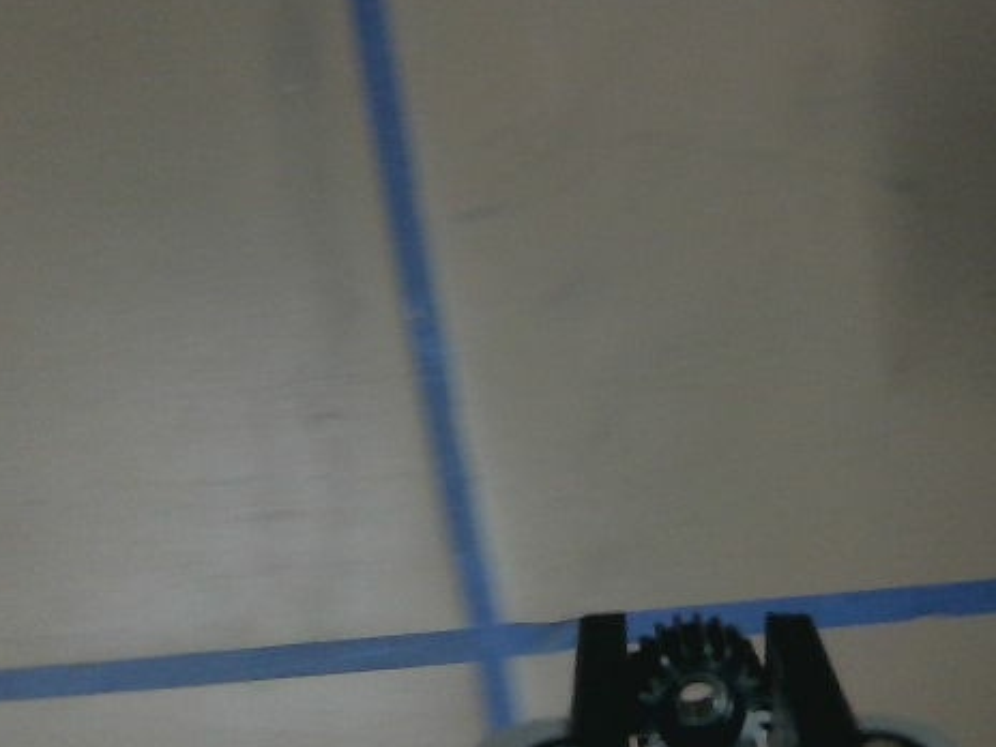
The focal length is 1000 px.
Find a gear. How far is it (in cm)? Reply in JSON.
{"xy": [696, 672], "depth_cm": 13.9}
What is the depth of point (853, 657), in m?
0.284
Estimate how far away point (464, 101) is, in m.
0.268
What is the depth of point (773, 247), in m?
0.270
